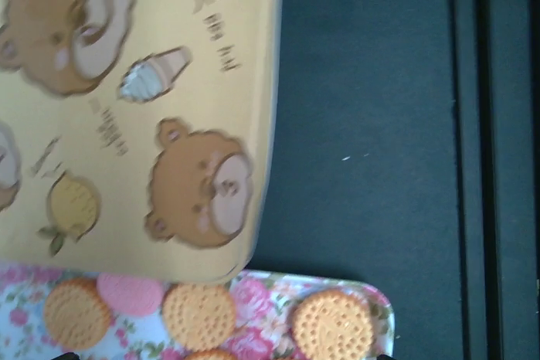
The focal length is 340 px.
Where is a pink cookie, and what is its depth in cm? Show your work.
Position in the image: (131, 293)
Opposite edges: (98, 291), (161, 300)
Apparent size = sqrt((161 - 98)^2 + (300 - 291)^2) = 64 px
True size ≈ 4.4 cm
Depth = focal length * true size / apparent size = 340 * 4.4 / 64 = 23.4 cm
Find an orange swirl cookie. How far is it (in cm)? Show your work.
Position in the image: (331, 324)
Opposite edges: (294, 336), (370, 321)
Apparent size = sqrt((370 - 294)^2 + (336 - 321)^2) = 77 px
True size ≈ 4.6 cm
Depth = focal length * true size / apparent size = 340 * 4.6 / 77 = 20.3 cm
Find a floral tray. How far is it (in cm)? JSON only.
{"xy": [4, 341], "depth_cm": 24.9}
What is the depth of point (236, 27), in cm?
15.6
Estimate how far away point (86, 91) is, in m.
0.168
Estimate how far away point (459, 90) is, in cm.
19.9
